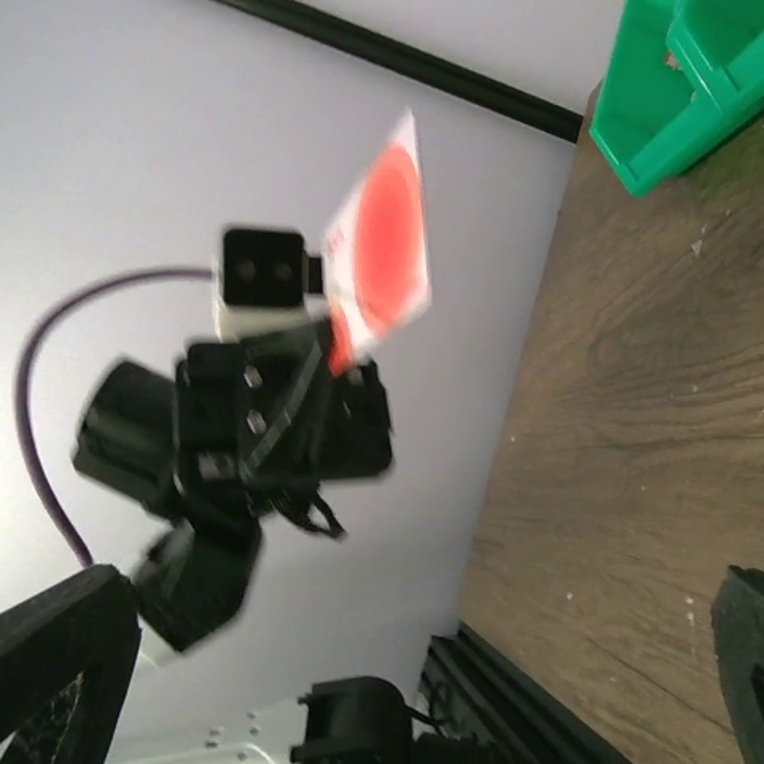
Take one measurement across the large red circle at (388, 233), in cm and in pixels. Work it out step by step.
Physical size ≈ 5.3 cm
Opposite edges: (383, 332), (393, 146)
Size in the image = √((393 - 383)² + (332 - 146)²) = 186 px
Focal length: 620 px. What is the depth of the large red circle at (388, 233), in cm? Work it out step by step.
Distance from the camera = focal length · physical size / size in the image = 620 · 5.3 / 186 = 17.7 cm
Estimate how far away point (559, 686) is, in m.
0.431
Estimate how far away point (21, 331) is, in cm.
71.5
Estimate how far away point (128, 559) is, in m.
0.701
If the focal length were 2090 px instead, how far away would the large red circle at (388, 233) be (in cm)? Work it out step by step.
Distance from the camera = focal length · physical size / size in the image = 2090 · 5.3 / 186 = 59.6 cm
